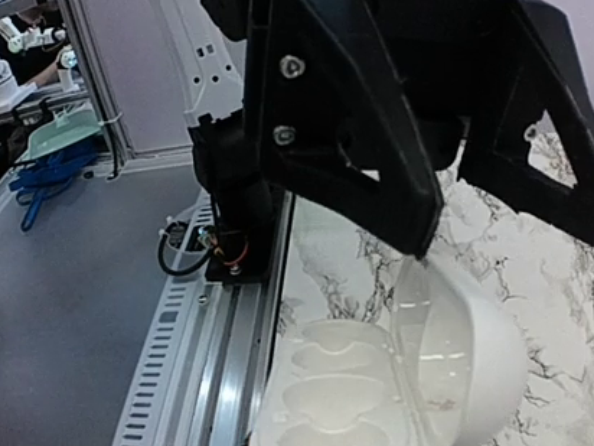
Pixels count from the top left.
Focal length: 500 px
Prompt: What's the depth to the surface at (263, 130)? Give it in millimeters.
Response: 142 mm

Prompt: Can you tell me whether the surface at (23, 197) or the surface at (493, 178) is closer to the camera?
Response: the surface at (493, 178)

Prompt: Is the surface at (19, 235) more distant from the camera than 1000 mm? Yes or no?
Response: no

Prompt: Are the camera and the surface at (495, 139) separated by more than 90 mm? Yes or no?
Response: yes

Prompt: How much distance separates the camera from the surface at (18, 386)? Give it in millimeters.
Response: 438 mm

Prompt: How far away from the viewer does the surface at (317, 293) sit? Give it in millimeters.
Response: 478 mm

